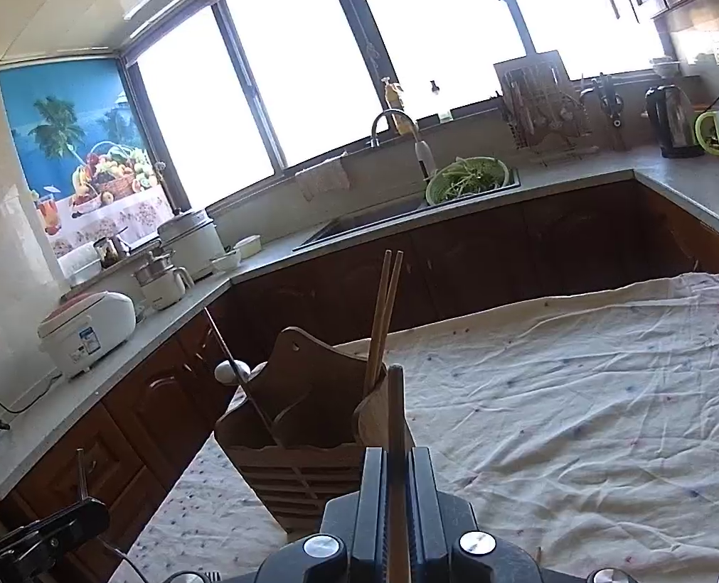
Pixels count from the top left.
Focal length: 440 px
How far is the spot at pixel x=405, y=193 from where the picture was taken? Estimated at 1833 millimetres.
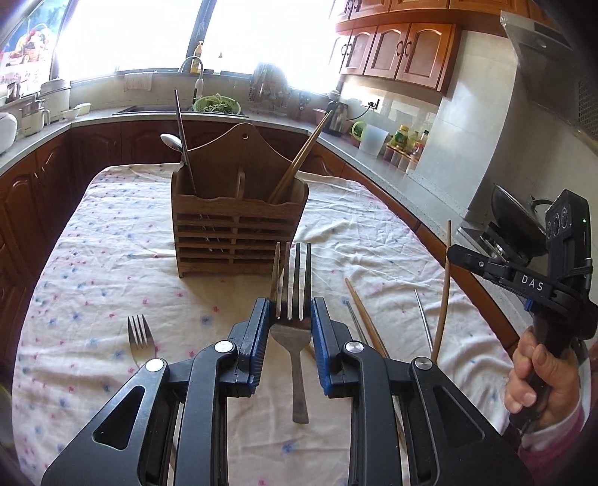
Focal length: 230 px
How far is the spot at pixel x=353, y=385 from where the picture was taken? Estimated at 64 millimetres.
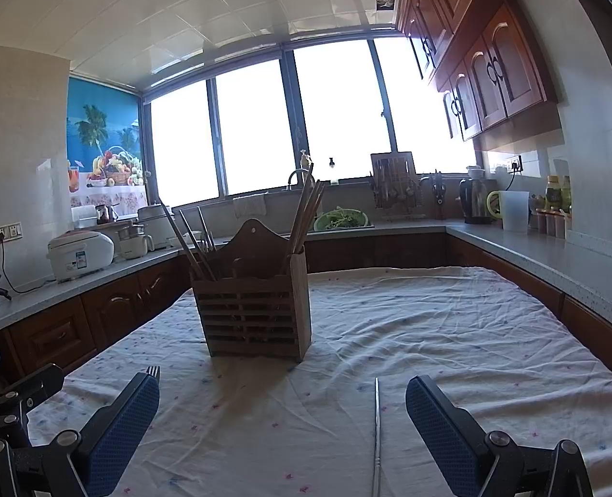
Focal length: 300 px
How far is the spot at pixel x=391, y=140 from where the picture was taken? Estimated at 1969 millimetres.
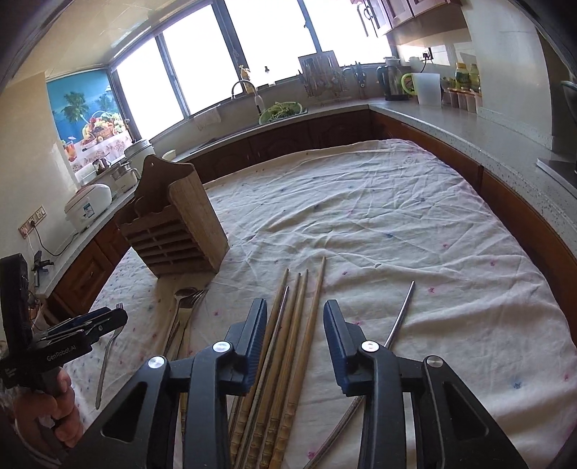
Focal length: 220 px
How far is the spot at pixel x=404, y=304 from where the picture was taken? Estimated at 182 millimetres.
